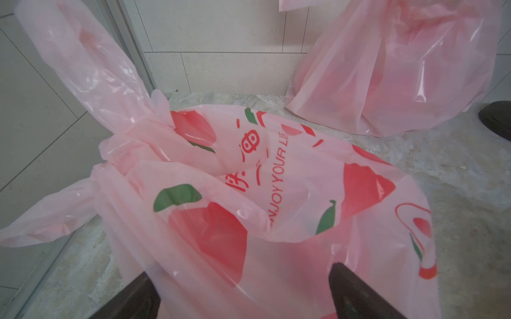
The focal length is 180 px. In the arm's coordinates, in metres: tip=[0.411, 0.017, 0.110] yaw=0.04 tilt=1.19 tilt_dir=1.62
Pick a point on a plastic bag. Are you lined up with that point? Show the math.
Plastic bag: pixel (396, 68)
Where the gripper would land if lowered vertically: (252, 296)
Gap right in the picture ≈ 0.176 m
Gap up in the picture ≈ 0.196 m
Picture right, in the arm's axes = (cos(yaw), sin(yaw)) = (cos(0.04), sin(0.04)) = (0.999, 0.040)
Picture up, in the arm's axes = (-sin(yaw), cos(yaw)) = (-0.040, 0.999)
Move = gap right × picture right + gap up × picture up = 0.176 × (0.999, 0.040) + 0.196 × (-0.040, 0.999) = (0.168, 0.203) m
Target = tip + move = (0.411, 0.017) + (0.168, 0.203) = (0.579, 0.220) m
Distance to move = √(0.168² + 0.203²) = 0.264 m
Lined up (within 0.02 m)? 0.264 ≥ 0.02, so no
